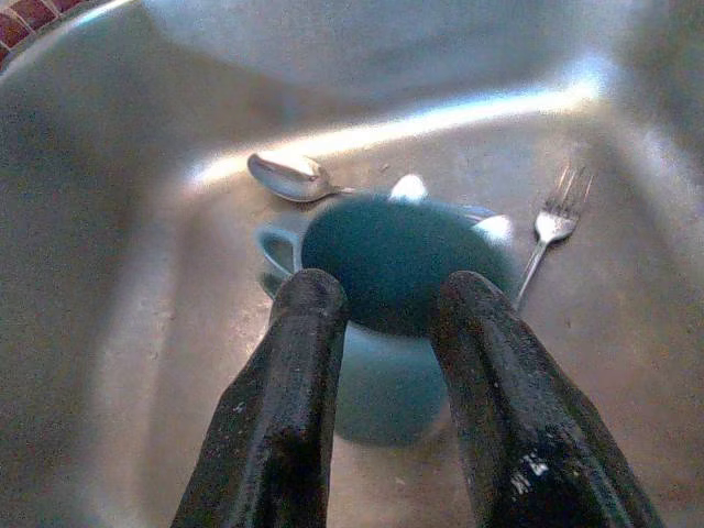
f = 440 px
Of the two, the spoon near (297,178) and the fork, the farther is the spoon.
At its longest, the spoon near (297,178) measures roughly 8.3 cm.
The span of the spoon near (297,178) from edge to edge is 3.4 cm.
